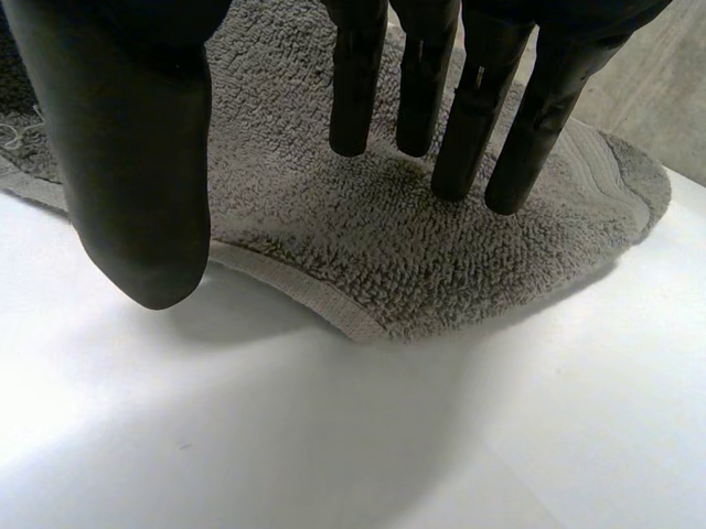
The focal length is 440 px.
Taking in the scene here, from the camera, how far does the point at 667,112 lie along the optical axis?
0.507m

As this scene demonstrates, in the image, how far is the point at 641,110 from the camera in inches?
20.70

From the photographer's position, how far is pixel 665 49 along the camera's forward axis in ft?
1.630

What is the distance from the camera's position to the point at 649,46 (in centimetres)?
50.8

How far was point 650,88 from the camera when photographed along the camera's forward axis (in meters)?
0.515

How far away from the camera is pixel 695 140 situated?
49.4 centimetres

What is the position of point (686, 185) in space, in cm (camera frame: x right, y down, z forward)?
(36.6, -8.2, 46.7)

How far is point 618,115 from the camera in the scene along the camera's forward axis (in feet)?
1.786

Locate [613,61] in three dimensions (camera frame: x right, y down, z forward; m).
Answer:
(0.330, -0.249, 0.535)

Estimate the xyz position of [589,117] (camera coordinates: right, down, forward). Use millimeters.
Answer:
(317, -190, 569)

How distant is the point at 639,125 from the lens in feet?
1.742

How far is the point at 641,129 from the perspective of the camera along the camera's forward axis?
0.530 meters
